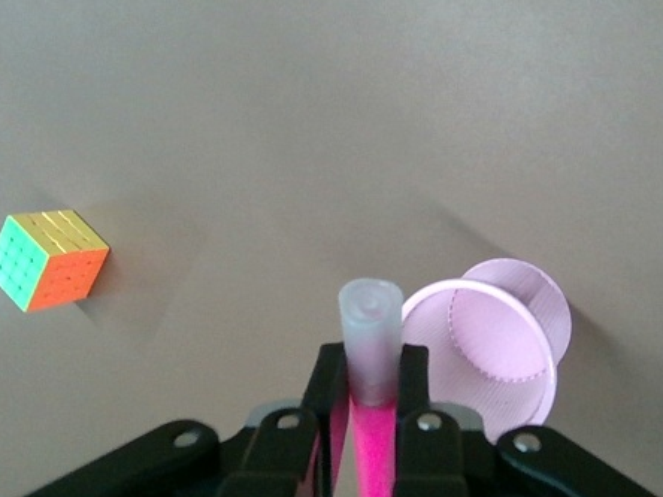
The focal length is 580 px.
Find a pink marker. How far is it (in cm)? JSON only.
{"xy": [371, 344], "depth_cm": 14.0}
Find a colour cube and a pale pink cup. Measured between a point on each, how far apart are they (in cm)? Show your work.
Colour cube: at (47, 261), depth ≈ 46.6 cm
Pale pink cup: at (486, 347), depth ≈ 38.3 cm
Gap across the image ≈ 34.7 cm
Depth gap = 46.6 − 38.3 = 8.3 cm
Total distance = √(gap across the image² + depth gap²) = √(34.7² + 8.3²) = 35.7 cm
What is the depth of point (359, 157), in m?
0.420
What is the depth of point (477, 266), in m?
0.384
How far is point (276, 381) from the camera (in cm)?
45.5
